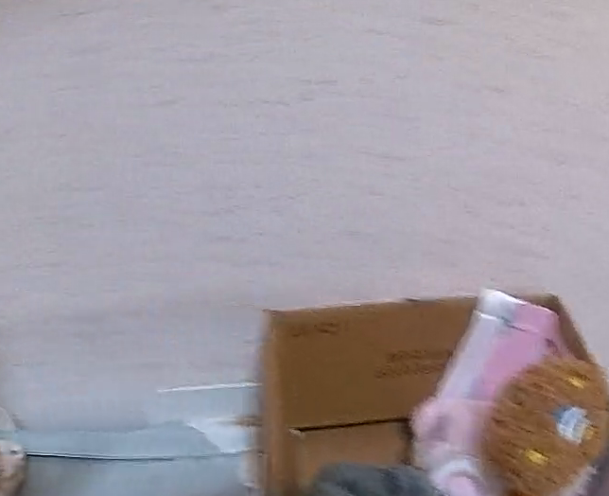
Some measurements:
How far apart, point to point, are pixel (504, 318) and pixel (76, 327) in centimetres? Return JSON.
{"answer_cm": 25.9}

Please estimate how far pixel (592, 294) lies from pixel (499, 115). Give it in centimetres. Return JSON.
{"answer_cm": 13.9}

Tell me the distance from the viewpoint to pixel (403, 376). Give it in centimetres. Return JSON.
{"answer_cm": 35.7}

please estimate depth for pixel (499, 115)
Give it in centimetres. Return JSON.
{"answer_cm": 29.0}

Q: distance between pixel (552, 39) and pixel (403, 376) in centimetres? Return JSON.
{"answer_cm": 22.1}

